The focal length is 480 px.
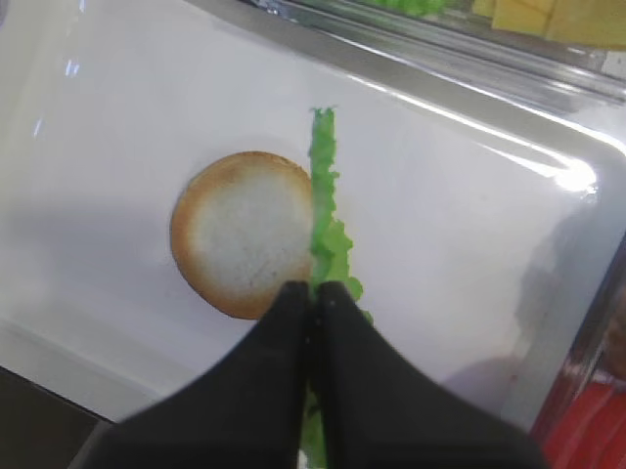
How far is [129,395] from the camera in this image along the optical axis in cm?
29.9

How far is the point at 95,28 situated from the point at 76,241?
0.13 meters

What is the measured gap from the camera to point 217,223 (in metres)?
0.28

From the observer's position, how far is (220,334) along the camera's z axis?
0.966 feet

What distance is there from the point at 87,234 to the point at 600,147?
0.981ft

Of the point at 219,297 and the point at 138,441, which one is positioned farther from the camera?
the point at 219,297

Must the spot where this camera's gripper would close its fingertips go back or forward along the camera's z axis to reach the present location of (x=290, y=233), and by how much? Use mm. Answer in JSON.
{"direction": "forward", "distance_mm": 146}

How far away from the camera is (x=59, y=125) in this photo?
0.30m

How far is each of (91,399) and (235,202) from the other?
0.15 meters

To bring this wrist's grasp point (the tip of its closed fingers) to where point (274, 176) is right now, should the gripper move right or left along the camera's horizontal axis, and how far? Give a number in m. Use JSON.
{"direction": "left", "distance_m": 0.023}

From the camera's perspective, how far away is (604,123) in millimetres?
243

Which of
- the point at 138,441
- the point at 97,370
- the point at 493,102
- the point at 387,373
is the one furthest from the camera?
the point at 97,370

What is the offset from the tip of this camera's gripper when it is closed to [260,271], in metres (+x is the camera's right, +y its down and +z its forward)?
(-0.031, 0.004, 0.150)

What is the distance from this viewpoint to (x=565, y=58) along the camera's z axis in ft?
0.76

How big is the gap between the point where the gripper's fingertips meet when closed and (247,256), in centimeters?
15.5

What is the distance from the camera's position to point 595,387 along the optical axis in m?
0.22

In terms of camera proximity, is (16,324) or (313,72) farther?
(16,324)

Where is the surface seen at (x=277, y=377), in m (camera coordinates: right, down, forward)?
(-0.006, 0.024, 0.073)

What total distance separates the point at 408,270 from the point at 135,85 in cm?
20.2

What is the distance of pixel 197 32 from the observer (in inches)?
11.51

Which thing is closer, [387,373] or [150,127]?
[387,373]

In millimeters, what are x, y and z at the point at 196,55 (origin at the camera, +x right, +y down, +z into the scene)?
(-73, -100, 293)

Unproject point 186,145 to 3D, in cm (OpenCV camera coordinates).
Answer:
(-8.0, -4.6, 29.5)

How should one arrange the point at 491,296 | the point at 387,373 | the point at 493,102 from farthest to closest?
the point at 491,296, the point at 493,102, the point at 387,373

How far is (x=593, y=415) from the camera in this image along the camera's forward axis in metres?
0.21

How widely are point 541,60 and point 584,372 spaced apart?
0.15 metres

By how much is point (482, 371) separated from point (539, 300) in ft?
0.17
